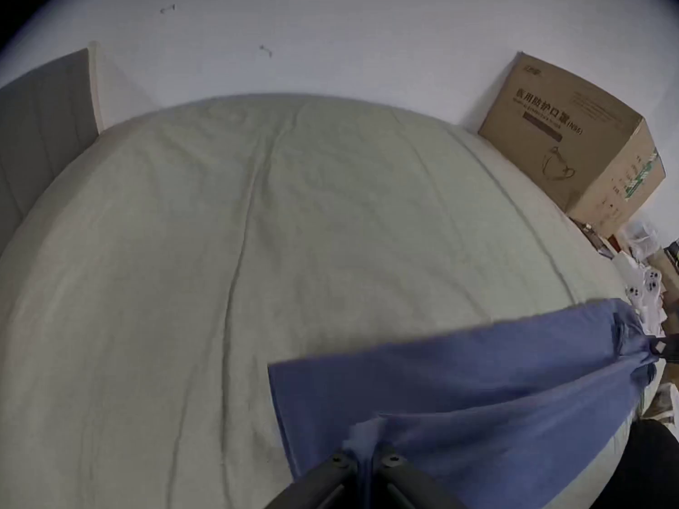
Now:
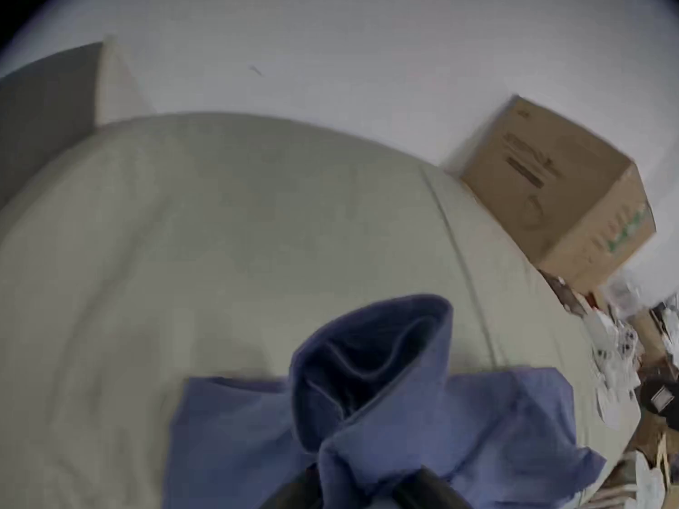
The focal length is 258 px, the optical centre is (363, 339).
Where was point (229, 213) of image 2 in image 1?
[345, 187]
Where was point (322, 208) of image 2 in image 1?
[412, 179]
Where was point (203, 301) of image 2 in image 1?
[377, 265]
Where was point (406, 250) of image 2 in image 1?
[486, 211]
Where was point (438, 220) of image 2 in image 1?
[490, 181]
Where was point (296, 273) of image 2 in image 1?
[431, 236]
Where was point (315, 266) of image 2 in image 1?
[440, 230]
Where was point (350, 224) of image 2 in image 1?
[440, 192]
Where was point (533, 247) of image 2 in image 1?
[561, 197]
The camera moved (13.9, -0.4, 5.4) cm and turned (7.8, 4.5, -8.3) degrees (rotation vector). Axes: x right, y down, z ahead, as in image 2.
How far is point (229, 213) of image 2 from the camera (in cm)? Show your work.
Same point in image 1: (345, 187)
Lens distortion: too large to triangulate
Depth: about 26.0 cm
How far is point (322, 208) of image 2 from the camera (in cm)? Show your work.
Same point in image 1: (412, 179)
Lens distortion: too large to triangulate
Depth: about 33.4 cm
